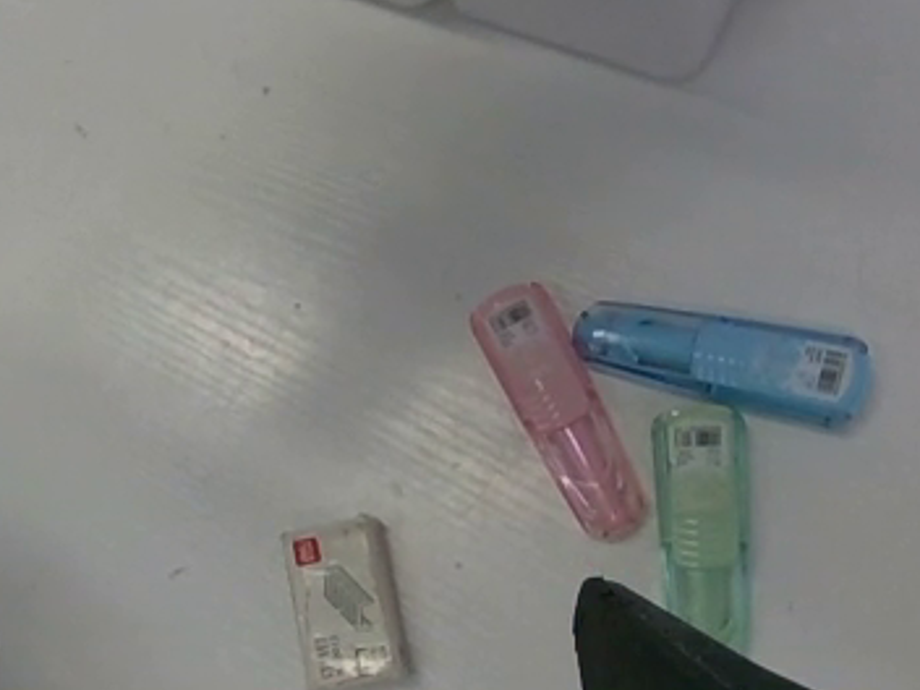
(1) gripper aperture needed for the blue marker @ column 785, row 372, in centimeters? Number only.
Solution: 2.4
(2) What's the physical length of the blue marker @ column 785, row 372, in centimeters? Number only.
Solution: 8.5
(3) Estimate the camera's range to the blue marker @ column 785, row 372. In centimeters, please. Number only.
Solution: 29.7
